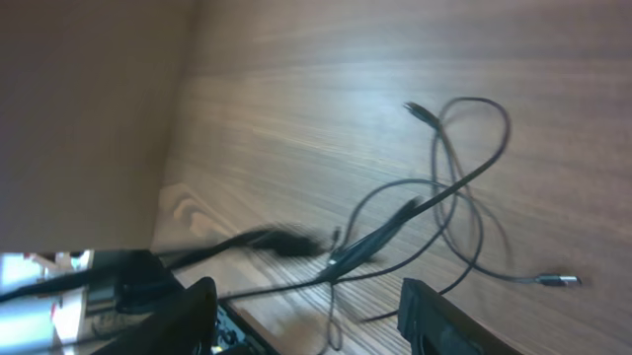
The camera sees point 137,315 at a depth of 227.1 cm.
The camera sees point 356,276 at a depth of 45.0 cm.
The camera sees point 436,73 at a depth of 39.2 cm.
